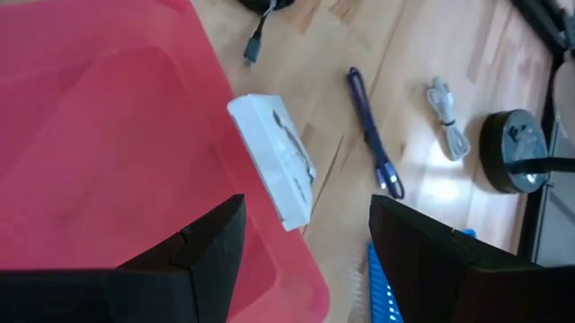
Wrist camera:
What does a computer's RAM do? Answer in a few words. Temporarily holds data in use
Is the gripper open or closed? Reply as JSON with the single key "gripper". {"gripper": "open"}
What's the camera's distance to the spot at pixel 274,161, in cm? 17.1 cm.
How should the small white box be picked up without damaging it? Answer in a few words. Grip its sides gently
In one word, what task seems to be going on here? Sorting
How far away from the viewer does the point at 300,154 sit, in cm? 22.8 cm.
Depth estimate for the point at 272,136, please. Give it in cm. 17.3 cm.
Let me know the depth of the point at 329,59. Give it in cm. 31.5 cm.
